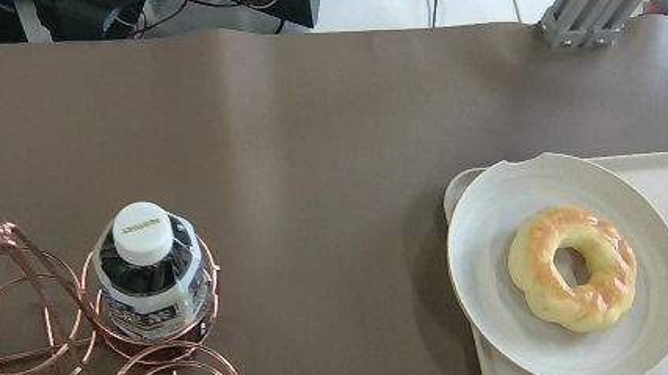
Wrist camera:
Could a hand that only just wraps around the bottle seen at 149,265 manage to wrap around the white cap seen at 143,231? yes
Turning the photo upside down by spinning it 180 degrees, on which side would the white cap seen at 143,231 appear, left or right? right
